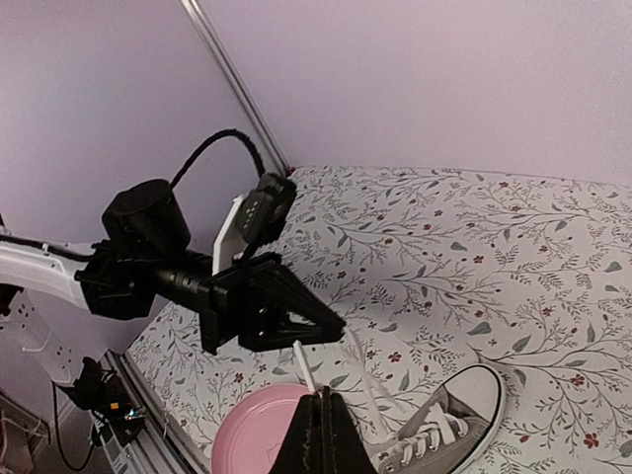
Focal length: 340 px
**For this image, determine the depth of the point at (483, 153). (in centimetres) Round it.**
I'd say 60 cm.

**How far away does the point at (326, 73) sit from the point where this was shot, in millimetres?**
Its depth is about 696 mm.

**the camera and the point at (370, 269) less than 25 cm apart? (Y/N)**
N

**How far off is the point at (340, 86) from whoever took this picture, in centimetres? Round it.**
70 cm.

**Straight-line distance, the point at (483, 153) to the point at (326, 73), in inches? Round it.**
Approximately 15 in.

